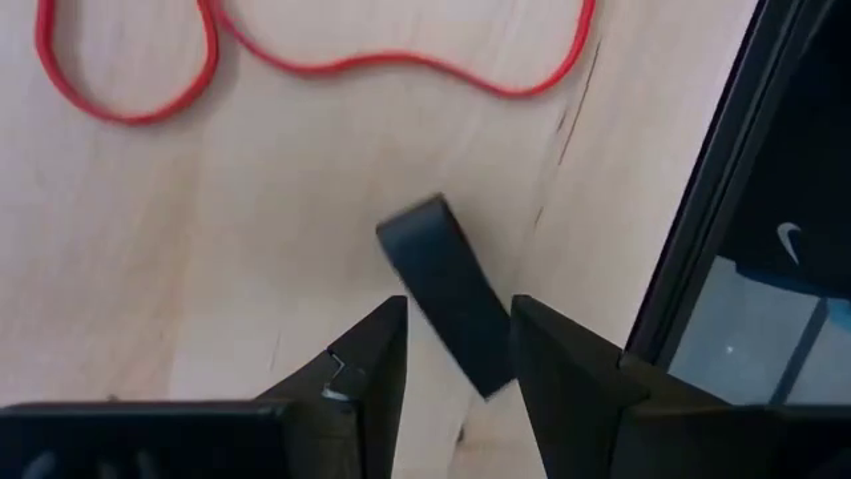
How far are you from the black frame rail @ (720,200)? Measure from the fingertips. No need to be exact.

Around 9 centimetres, I'd say.

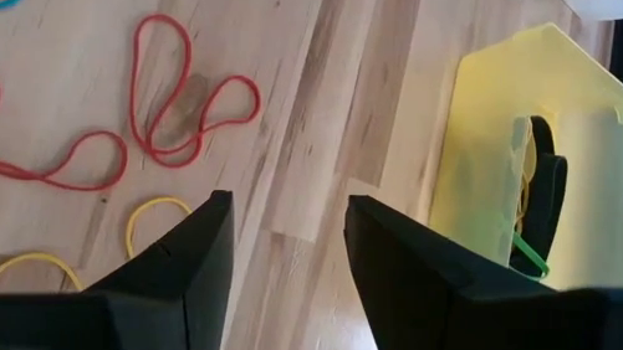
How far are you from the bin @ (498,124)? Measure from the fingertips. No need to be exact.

Around 25 centimetres, I'd say.

